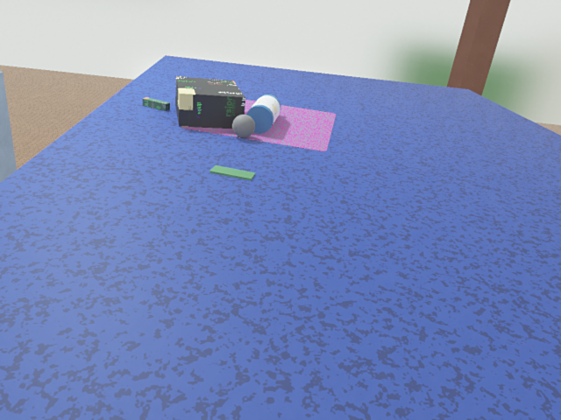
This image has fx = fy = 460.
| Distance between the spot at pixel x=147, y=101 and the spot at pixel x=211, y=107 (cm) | 18.4 cm |
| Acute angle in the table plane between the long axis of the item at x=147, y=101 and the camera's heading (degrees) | 70 degrees |
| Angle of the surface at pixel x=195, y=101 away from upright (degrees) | 0 degrees |
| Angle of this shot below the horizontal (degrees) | 26 degrees |
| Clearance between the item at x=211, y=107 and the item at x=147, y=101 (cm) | 1.3 cm |
